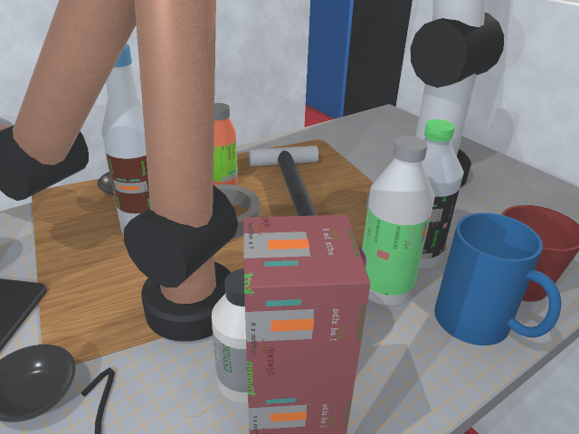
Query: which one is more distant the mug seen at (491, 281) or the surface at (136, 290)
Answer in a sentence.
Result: Of the mug seen at (491, 281) and the surface at (136, 290), the camera is farther from the surface at (136, 290).
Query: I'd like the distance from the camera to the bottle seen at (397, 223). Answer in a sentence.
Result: From the lens, the bottle seen at (397, 223) is about 48 centimeters away.
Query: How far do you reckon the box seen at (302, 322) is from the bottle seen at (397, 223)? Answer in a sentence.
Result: The vector from the box seen at (302, 322) to the bottle seen at (397, 223) has a length of 23 centimeters.
